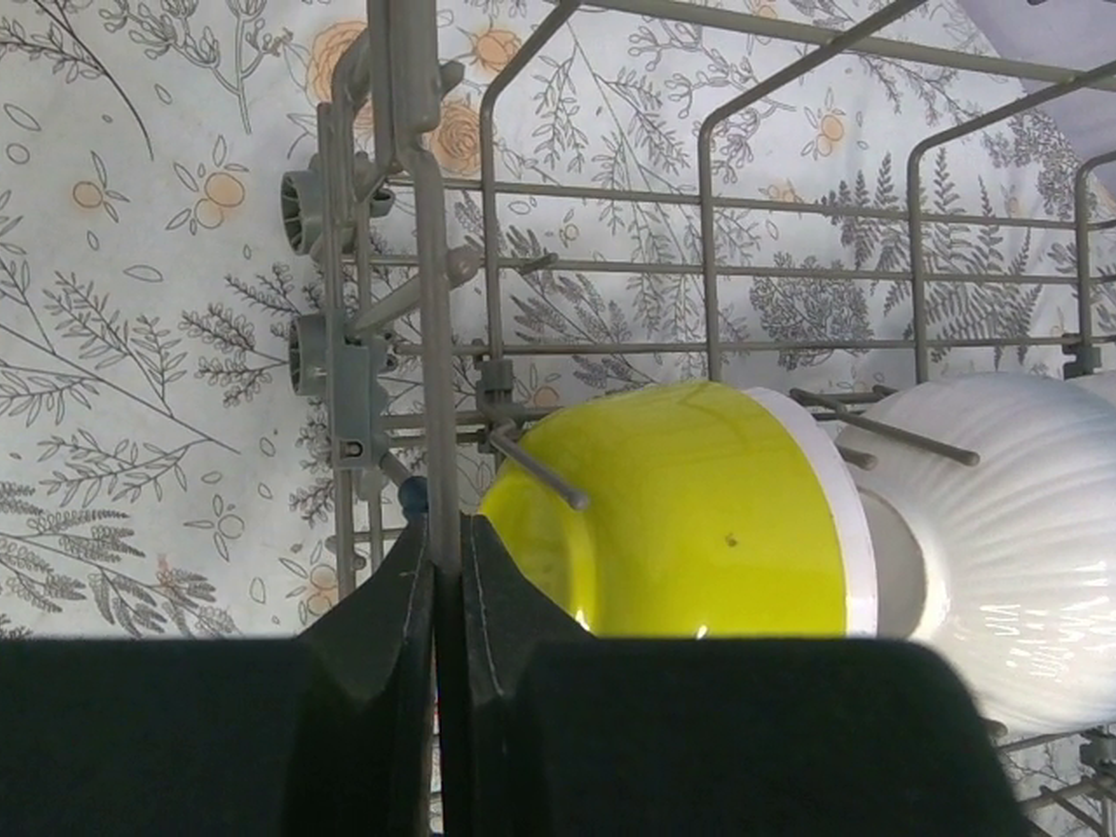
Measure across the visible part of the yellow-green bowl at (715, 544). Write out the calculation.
Actual size ~ 8.6 cm
Edges: (480, 509), (860, 509)
Size in pixels = 860 - 480 = 380 px
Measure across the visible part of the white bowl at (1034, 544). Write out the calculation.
Actual size ~ 10.0 cm
Edges: (998, 374), (1076, 728)
Size in pixels = sqrt((1076 - 998)**2 + (728 - 374)**2) = 362 px
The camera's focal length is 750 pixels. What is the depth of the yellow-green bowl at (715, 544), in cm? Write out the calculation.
Distance = focal length * actual size / size in pixels = 750 * 8.6 / 380 = 17.0 cm
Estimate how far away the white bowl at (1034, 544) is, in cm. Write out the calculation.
Distance = focal length * actual size / size in pixels = 750 * 10.0 / 362 = 20.7 cm
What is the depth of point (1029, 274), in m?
0.390
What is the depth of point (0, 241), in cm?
23.0
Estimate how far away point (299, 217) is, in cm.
24.8
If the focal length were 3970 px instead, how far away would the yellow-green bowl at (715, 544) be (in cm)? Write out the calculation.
Distance = focal length * actual size / size in pixels = 3970 * 8.6 / 380 = 89.8 cm
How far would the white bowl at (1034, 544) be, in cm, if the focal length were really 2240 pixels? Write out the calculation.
Distance = focal length * actual size / size in pixels = 2240 * 10.0 / 362 = 61.9 cm
